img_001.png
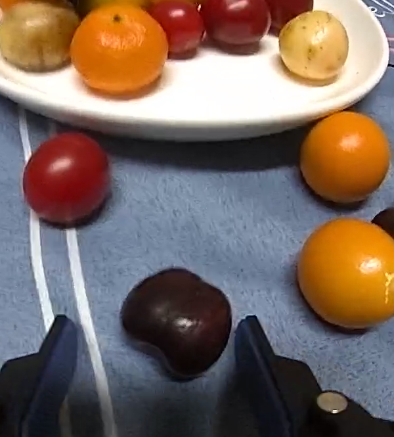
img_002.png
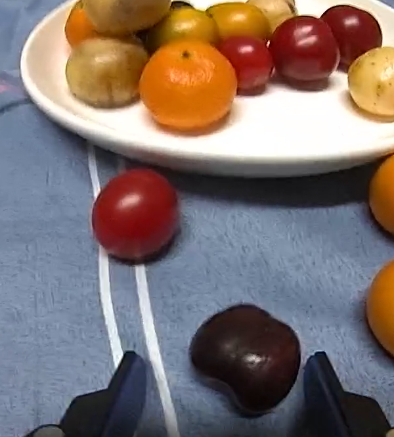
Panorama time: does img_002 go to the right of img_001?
No.

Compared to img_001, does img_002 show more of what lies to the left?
Yes.

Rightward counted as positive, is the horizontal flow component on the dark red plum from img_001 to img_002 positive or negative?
Positive.

